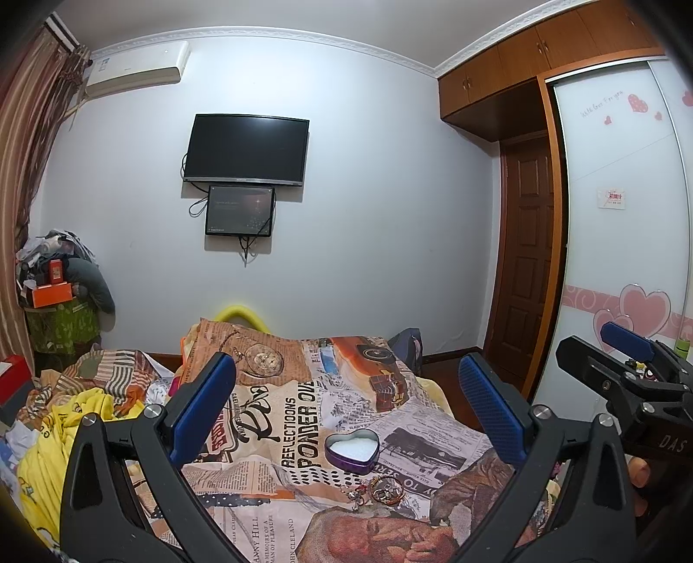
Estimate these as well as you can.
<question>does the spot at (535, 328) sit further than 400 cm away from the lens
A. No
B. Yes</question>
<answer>A</answer>
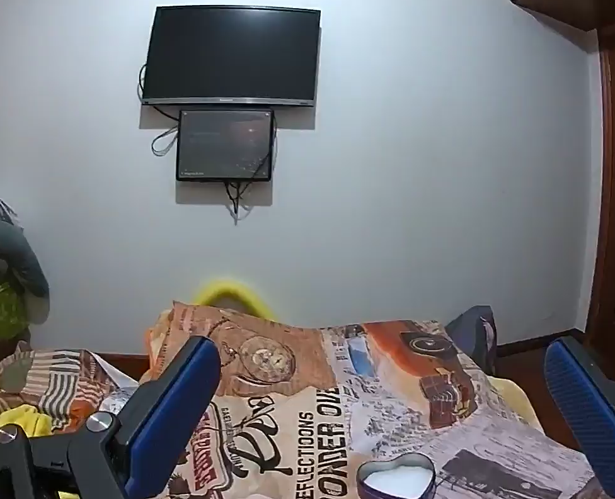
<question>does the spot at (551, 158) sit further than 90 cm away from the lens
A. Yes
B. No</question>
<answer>A</answer>
